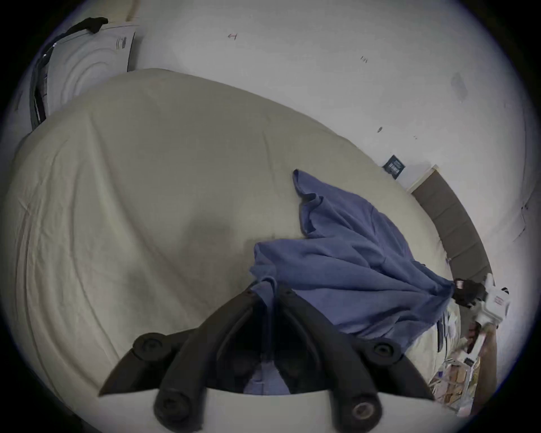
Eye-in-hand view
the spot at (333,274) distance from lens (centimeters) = 17
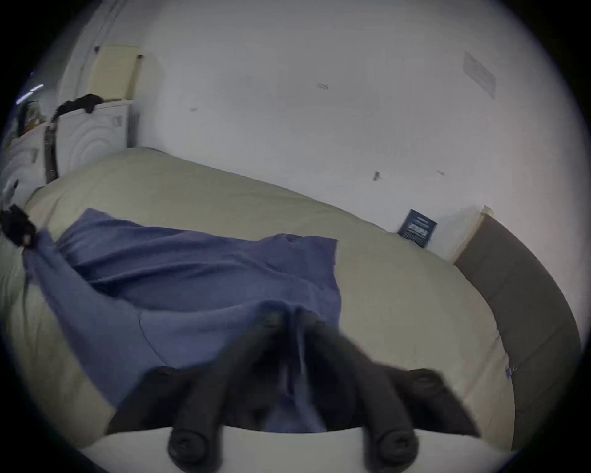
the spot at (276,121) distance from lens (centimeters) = 62
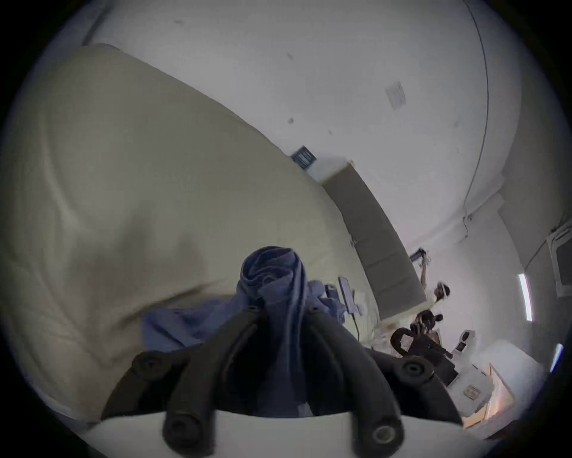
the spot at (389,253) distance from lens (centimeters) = 84
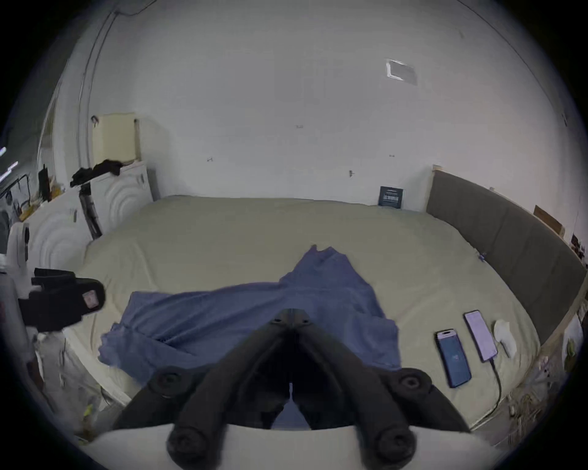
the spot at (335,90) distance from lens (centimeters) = 79
